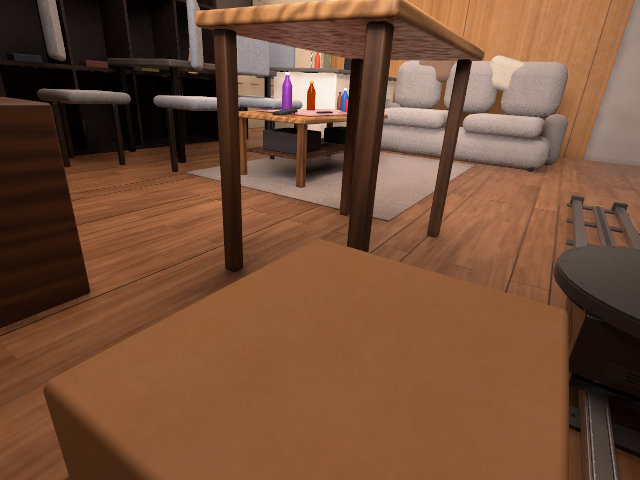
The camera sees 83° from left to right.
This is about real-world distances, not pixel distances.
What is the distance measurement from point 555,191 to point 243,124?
2380mm

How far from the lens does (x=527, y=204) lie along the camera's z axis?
2.379 m

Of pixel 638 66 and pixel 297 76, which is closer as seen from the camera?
pixel 297 76

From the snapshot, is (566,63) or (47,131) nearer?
(47,131)

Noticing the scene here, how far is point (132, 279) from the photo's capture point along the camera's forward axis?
1.214 meters

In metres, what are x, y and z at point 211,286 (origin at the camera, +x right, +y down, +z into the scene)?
(-0.357, 0.153, 1.199)

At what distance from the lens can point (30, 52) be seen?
289.9 cm

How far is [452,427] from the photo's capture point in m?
0.186

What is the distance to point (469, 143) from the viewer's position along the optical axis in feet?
12.047

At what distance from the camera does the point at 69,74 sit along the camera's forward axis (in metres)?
2.892

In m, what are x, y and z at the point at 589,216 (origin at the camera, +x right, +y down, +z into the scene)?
(1.626, -0.142, 2.198)

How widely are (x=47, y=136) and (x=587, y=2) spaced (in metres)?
5.364

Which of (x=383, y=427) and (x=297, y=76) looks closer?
(x=383, y=427)

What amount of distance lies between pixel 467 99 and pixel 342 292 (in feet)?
14.860

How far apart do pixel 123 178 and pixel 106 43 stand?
1749 millimetres

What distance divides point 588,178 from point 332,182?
2499mm

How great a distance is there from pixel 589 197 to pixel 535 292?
1895 mm

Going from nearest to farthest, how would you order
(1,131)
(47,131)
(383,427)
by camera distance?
1. (383,427)
2. (1,131)
3. (47,131)

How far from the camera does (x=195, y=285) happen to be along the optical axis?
1.200 m

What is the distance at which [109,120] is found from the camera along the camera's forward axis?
139.00 inches

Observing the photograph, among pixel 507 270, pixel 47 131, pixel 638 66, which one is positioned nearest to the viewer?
pixel 47 131

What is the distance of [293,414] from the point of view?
188 millimetres

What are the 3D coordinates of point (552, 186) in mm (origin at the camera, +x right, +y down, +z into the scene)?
(1876, -432, 2940)
